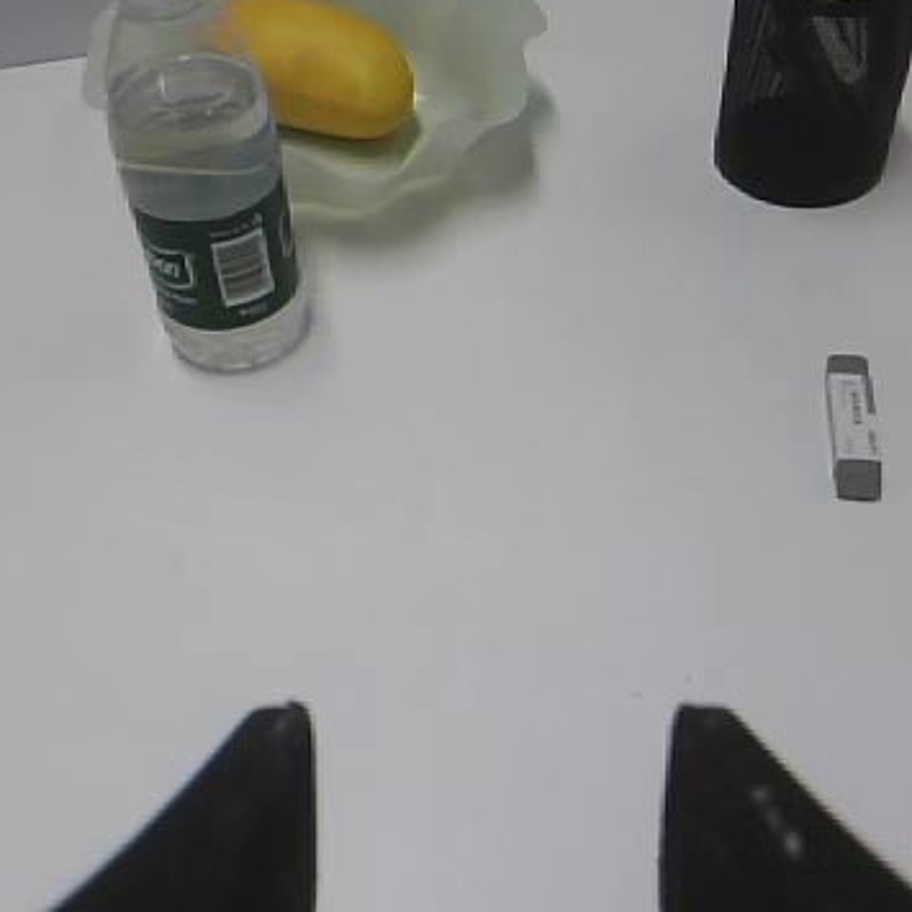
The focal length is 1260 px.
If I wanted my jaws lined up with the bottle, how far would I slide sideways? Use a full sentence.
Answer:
In the left-right direction, the bottle is displaced from the claw by 93 mm left.
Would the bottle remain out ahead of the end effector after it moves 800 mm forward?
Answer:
no
